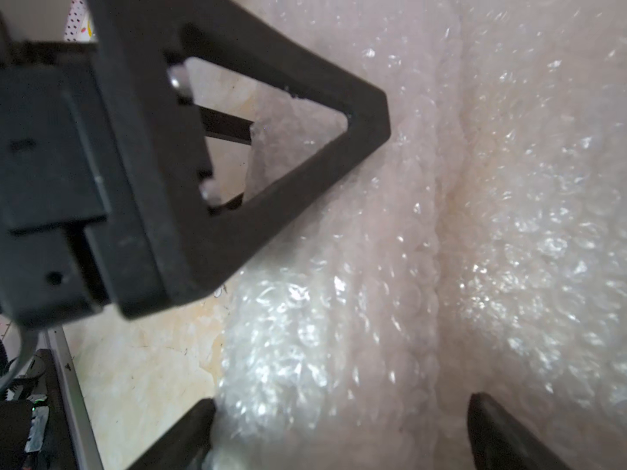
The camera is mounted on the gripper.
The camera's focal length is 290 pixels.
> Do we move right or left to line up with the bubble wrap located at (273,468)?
Left
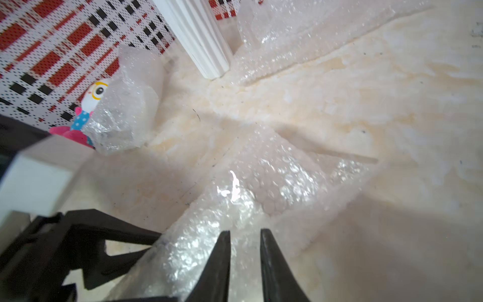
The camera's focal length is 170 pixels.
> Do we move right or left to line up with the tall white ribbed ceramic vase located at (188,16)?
Left
